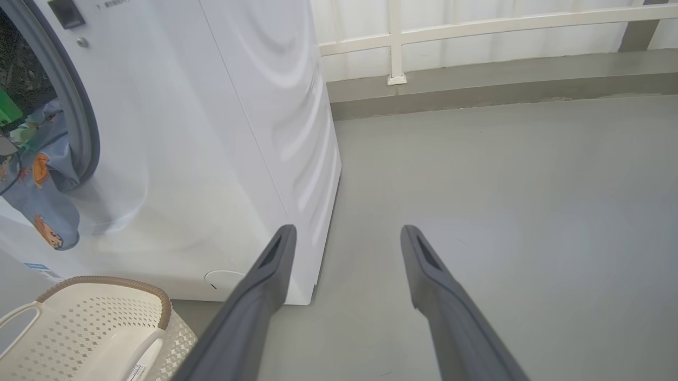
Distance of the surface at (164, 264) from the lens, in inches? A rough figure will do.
About 16 inches from the camera.

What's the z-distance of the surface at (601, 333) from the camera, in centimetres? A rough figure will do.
It's 33 centimetres away.

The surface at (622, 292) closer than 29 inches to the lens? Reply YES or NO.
YES

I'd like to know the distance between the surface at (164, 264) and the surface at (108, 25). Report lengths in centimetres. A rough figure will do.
Somewhere around 33 centimetres.

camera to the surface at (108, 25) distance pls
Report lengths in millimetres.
Depth: 175 millimetres.

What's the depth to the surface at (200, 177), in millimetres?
The camera is 262 millimetres from the surface at (200, 177).

